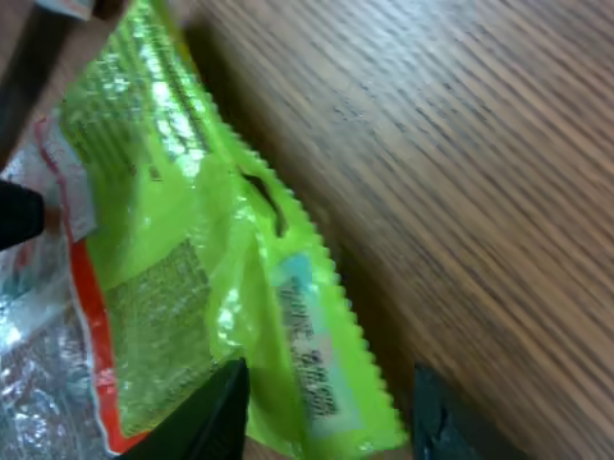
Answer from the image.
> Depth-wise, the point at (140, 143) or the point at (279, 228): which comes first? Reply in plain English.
Between the point at (140, 143) and the point at (279, 228), the one more in the foreground is the point at (279, 228).
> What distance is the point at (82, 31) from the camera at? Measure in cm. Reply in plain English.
Relative to the camera, the point at (82, 31) sits at a depth of 16.4 cm.
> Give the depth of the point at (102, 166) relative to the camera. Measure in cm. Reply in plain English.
The depth of the point at (102, 166) is 13.3 cm.
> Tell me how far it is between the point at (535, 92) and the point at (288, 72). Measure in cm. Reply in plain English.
The point at (535, 92) and the point at (288, 72) are 6.4 cm apart.
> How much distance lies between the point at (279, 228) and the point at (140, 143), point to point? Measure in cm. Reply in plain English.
Measured point to point, the point at (279, 228) and the point at (140, 143) are 5.7 cm apart.
